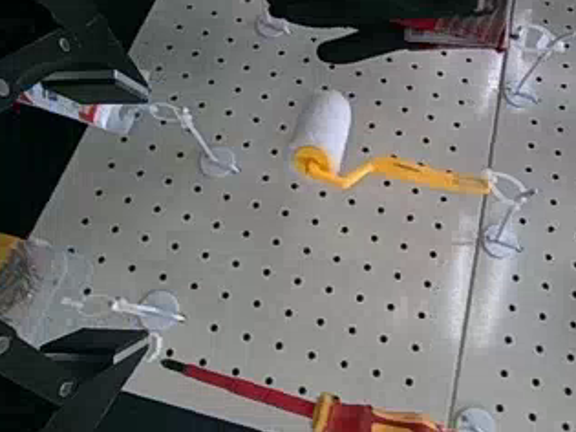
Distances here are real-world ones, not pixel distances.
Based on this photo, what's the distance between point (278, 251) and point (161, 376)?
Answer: 5.6 inches
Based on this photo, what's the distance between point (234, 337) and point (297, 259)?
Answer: 3.5 inches
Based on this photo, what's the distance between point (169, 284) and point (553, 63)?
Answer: 19.0 inches
